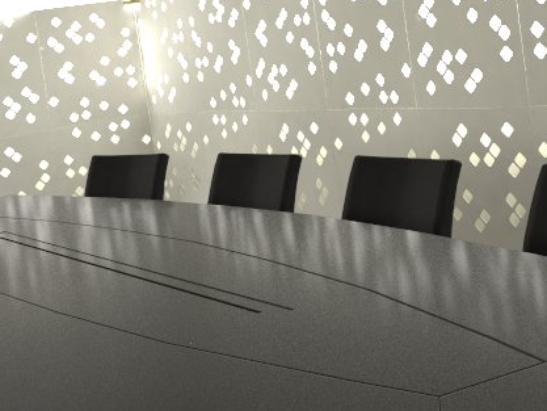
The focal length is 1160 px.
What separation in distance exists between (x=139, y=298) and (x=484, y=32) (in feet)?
7.26

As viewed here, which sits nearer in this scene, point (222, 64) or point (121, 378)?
point (121, 378)

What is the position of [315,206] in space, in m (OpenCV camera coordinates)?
(0.18, 0.00, 5.26)

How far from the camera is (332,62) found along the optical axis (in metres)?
5.04

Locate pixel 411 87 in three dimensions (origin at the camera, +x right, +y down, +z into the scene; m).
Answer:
(0.52, -0.45, 4.51)

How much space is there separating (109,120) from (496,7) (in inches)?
115

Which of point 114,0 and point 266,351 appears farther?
point 114,0

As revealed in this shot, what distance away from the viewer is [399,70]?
15.0 feet

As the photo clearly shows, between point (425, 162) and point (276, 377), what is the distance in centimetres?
147

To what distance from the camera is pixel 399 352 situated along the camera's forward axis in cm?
173

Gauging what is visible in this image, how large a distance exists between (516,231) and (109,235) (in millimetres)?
1694

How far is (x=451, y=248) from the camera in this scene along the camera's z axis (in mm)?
2389

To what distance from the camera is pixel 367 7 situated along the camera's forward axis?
4.62 meters

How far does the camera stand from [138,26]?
6.44m

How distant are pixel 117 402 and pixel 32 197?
259 cm

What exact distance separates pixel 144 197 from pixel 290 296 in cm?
202

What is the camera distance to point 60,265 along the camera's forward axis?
273cm

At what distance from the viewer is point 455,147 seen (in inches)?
171

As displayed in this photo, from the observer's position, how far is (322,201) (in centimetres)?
533

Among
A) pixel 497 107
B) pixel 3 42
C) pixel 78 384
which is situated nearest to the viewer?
pixel 78 384

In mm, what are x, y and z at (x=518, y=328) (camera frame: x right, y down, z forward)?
(355, 177, 1778)

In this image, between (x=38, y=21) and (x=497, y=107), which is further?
(x=38, y=21)

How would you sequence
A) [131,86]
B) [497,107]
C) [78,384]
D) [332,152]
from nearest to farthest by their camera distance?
[78,384] → [497,107] → [332,152] → [131,86]
